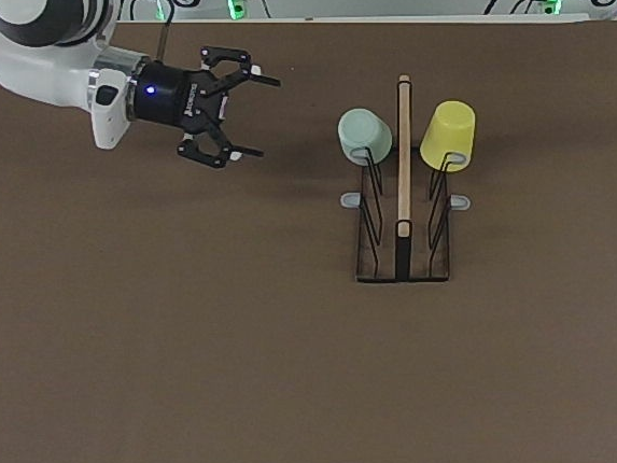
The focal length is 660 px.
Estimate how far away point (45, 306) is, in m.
0.913
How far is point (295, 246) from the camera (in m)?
0.975
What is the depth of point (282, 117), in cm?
110.8
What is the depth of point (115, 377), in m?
0.859
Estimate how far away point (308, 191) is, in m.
1.027
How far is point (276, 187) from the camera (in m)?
1.032
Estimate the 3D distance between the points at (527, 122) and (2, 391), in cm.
84.9
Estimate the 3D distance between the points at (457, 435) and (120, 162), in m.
0.659
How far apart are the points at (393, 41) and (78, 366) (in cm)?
72.8
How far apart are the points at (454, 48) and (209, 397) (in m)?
0.711
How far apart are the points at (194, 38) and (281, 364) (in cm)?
63.7
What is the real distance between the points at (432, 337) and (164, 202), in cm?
45.6
